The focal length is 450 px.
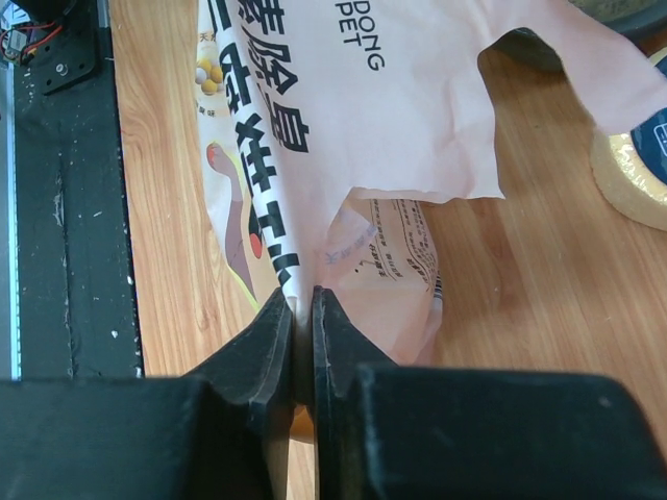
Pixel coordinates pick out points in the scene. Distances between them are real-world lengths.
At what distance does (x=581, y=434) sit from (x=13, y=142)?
52.1cm

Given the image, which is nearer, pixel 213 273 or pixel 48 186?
pixel 213 273

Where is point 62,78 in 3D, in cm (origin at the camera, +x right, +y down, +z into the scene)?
(-26.0, -16.4, 40.6)

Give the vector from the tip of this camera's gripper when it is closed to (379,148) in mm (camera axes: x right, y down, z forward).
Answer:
(34, -54, 15)

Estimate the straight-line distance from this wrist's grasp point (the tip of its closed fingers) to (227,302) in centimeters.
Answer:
18.7

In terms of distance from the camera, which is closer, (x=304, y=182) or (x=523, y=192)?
(x=304, y=182)

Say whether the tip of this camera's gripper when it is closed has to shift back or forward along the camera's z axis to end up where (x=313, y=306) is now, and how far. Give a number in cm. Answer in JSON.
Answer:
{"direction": "back", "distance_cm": 2.6}

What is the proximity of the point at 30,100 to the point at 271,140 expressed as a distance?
417 millimetres

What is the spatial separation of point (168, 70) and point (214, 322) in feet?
0.75

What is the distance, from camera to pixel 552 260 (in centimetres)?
27.4

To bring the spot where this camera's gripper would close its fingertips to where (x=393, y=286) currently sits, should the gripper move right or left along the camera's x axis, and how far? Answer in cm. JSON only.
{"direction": "right", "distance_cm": 4.2}

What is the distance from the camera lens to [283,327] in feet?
0.35

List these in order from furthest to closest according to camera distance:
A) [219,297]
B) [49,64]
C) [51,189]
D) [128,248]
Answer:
1. [49,64]
2. [51,189]
3. [128,248]
4. [219,297]

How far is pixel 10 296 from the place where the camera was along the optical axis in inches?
14.78

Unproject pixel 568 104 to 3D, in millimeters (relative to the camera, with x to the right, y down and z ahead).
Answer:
(147, -91, 289)

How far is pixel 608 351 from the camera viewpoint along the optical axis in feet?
0.84

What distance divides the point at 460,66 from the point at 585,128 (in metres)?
0.15

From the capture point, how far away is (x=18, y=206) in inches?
15.54

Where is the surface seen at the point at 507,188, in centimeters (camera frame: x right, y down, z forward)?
(10.8, -3.9, 28.9)

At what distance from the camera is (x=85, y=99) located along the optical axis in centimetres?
40.0

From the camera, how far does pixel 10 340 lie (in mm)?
365

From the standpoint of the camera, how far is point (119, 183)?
372 mm

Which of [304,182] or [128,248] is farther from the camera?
[128,248]

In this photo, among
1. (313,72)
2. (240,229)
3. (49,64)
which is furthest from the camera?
(49,64)

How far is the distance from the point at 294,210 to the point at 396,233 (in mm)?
85

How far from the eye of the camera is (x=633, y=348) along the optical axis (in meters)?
0.26
